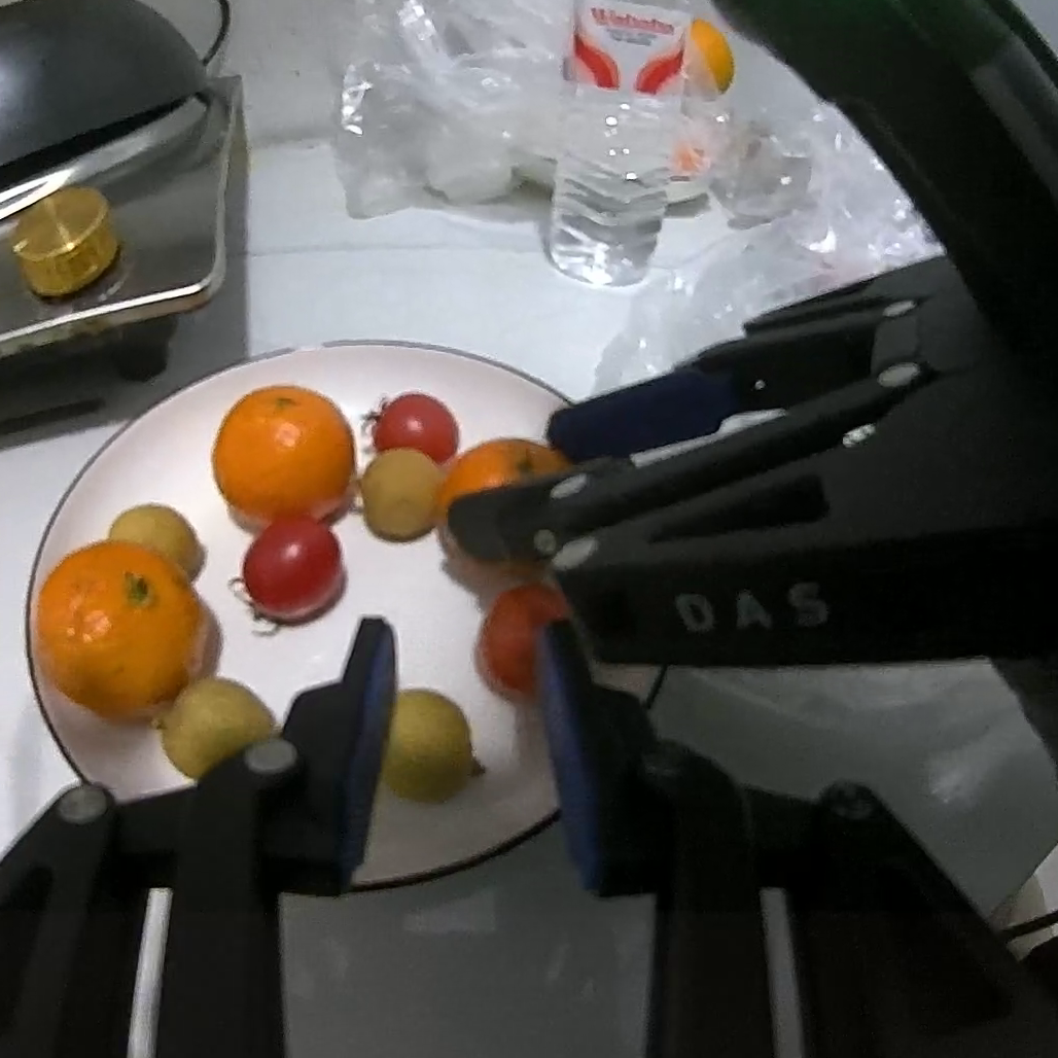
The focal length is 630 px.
Operator: how wide would u say the red tomato at (x=295, y=563) is
In millimeters, please.
Robot: 27 millimeters
Operator: For the larger orange at (x=124, y=628) and the red tomato at (x=295, y=563), which is farther from the camera?
[A] the larger orange
[B] the red tomato
Robot: B
Operator: In three-dimensional space, how far apart are the larger orange at (x=124, y=628) and the red tomato at (x=295, y=563)?
[A] 48 millimeters
[B] 78 millimeters
Robot: A
Operator: Depth estimate for the white plate at (x=157, y=456), please.
[A] 289 millimeters
[B] 439 millimeters
[C] 190 millimeters
[D] 668 millimeters
Robot: C
